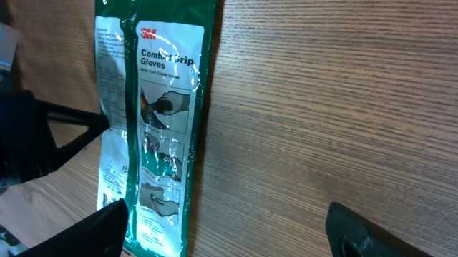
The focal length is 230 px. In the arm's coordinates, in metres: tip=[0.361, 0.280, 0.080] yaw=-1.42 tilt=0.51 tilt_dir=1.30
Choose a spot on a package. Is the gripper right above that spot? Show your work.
Package: at (157, 128)
Going straight down, the gripper lands at: (281, 150)
Error right in the picture ≈ -0.107 m
Error up in the picture ≈ 0.008 m
Picture right, in the arm's axes = (cos(yaw), sin(yaw)) = (cos(-1.42), sin(-1.42)) = (0.150, -0.989)
Picture up, in the arm's axes = (-sin(yaw), cos(yaw)) = (0.989, 0.150)
Move = error right * picture right + error up * picture up = -0.107 * (0.150, -0.989) + 0.008 * (0.989, 0.150) = (-0.008, 0.107) m
Goal = tip + move = (0.361, 0.280) + (-0.008, 0.107) = (0.353, 0.387) m
Distance to move = sqrt((-0.008)^2 + 0.107^2) = 0.107 m
Lined up (within 0.02 m)? 0.107 >= 0.02, so no
